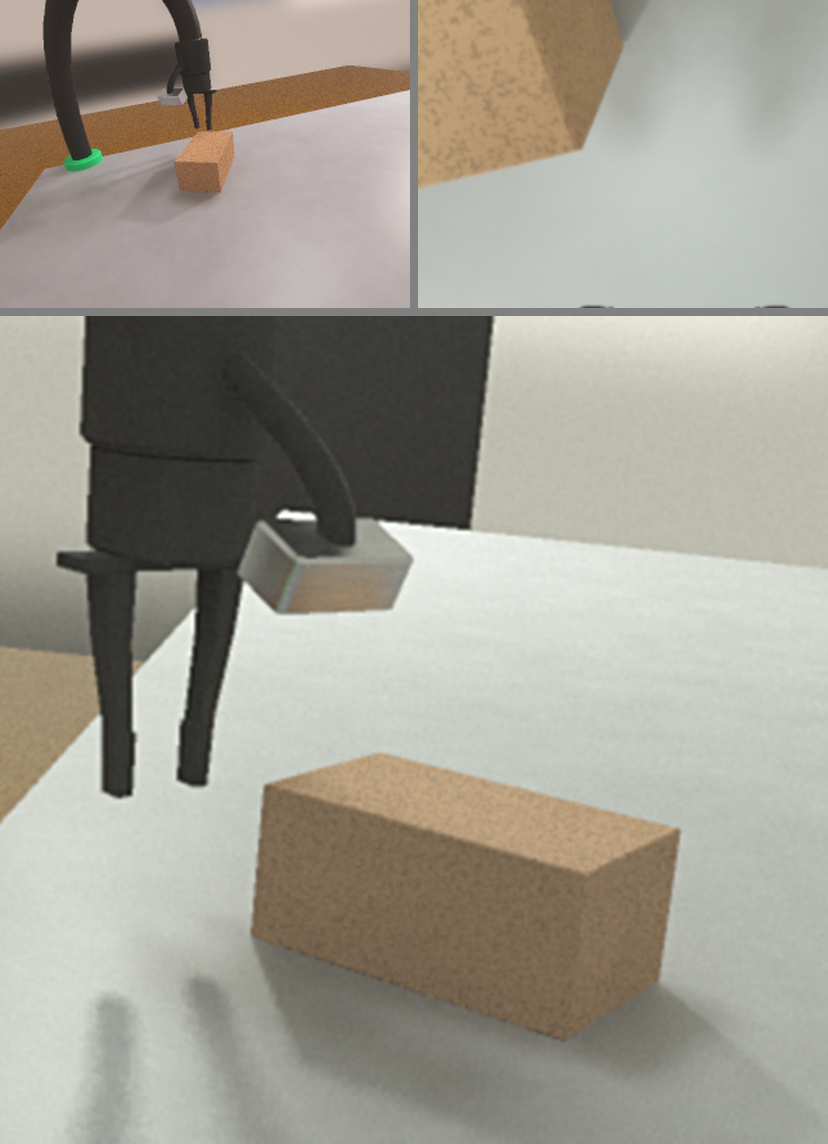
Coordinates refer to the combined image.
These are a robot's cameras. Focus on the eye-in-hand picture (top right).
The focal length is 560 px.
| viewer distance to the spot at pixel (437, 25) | 3.3 inches. |
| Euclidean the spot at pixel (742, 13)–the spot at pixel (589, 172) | 2.4 inches. |
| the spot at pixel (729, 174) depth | 6.3 inches. |
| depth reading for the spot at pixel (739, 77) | 5.8 inches. |
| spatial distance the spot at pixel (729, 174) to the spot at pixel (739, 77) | 1.1 inches. |
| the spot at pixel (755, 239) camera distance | 6.6 inches. |
